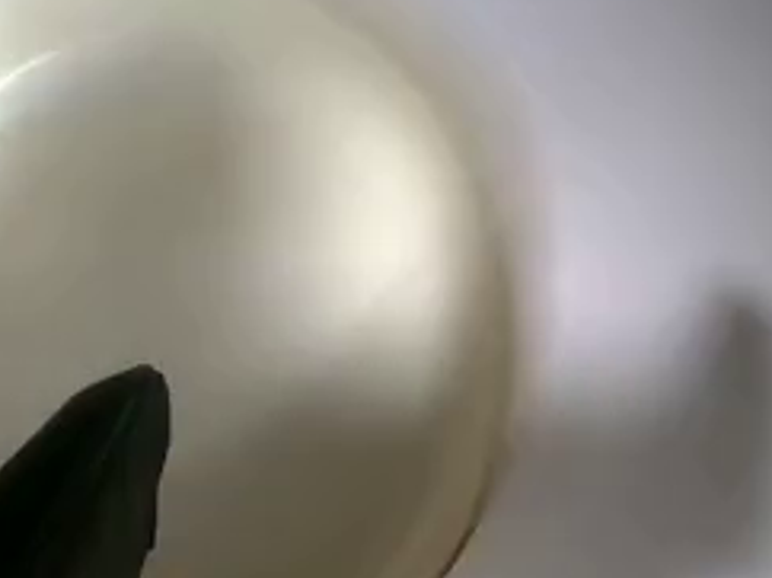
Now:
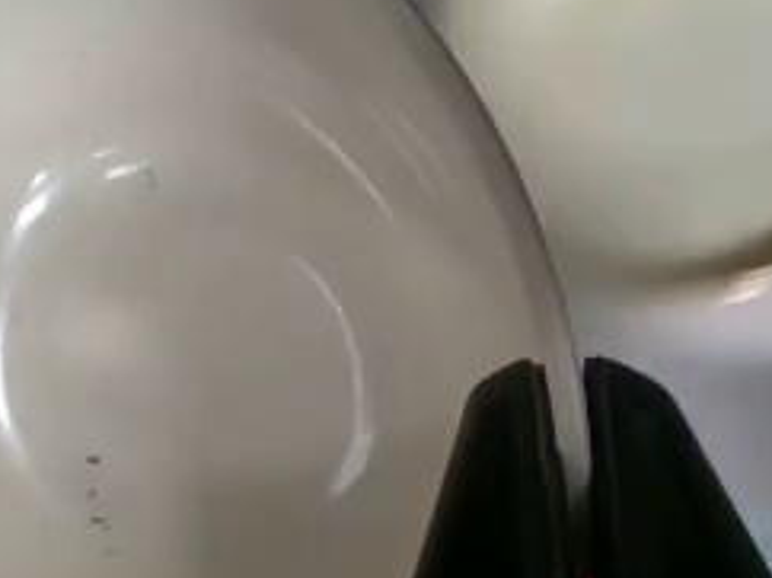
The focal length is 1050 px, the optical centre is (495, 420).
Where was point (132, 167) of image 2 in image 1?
out of view
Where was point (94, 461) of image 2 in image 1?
out of view
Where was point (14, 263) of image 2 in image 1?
out of view
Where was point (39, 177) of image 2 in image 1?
out of view
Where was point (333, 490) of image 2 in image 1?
out of view
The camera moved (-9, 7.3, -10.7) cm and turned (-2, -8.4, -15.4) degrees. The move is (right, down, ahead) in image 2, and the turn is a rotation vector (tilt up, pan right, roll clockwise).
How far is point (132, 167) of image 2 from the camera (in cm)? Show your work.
Match in image 1: out of view, so can't triangulate
Estimated depth: about 17.9 cm
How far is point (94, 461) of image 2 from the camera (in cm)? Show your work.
Match in image 1: out of view, so can't triangulate
Estimated depth: about 19.0 cm
